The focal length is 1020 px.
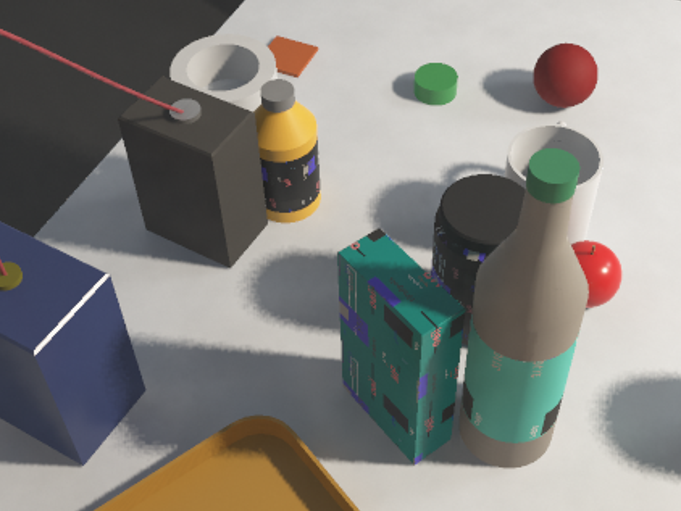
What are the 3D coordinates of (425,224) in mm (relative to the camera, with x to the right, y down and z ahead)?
(81, -30, 980)

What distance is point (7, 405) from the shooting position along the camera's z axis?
817mm

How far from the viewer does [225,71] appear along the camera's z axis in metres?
1.12

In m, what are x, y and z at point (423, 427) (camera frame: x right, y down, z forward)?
(0.063, 0.131, 0.780)

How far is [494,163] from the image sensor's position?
3.382 ft

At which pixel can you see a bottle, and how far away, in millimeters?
(288, 153), 916 millimeters

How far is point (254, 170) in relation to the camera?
2.997 ft

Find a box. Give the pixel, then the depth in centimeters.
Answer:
(399, 344), 71.9 centimeters

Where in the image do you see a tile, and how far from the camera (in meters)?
(291, 55), 1.141 meters

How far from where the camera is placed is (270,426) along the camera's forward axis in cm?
82.4

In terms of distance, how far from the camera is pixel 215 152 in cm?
84.2

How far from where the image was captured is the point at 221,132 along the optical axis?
85.5 cm

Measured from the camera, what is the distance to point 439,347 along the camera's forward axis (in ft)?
2.32
